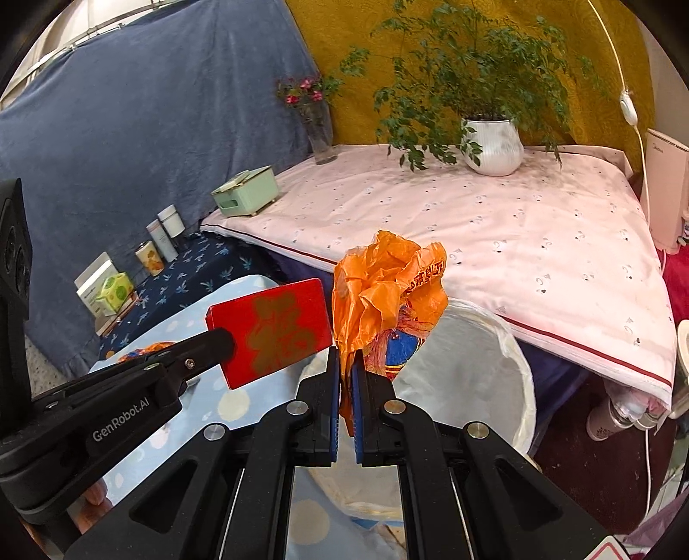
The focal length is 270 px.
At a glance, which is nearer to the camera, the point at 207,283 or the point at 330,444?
the point at 330,444

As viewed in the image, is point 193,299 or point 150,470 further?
point 193,299

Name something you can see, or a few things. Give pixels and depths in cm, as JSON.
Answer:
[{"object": "crumpled orange plastic bag", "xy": [387, 293], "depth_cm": 11.7}, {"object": "bin", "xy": [473, 366], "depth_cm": 31.8}]

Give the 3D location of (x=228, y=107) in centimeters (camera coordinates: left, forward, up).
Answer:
(49.9, 85.9, 77.5)

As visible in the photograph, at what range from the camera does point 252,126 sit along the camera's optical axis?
96.8 cm

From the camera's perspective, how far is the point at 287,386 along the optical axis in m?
0.313

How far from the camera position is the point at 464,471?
0.197ft

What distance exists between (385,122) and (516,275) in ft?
1.371

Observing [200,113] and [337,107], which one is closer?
[200,113]

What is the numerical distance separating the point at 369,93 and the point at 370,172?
1.353 feet

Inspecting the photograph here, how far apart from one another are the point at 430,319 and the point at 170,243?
3.727ft

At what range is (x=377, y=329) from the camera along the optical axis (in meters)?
0.114

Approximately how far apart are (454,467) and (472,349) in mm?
273

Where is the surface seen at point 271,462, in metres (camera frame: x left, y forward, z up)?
(0.019, 0.055, -0.043)

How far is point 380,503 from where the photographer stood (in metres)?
0.166

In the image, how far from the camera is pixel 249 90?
0.864 m

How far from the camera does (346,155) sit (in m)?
1.052

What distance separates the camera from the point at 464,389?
1.167 ft
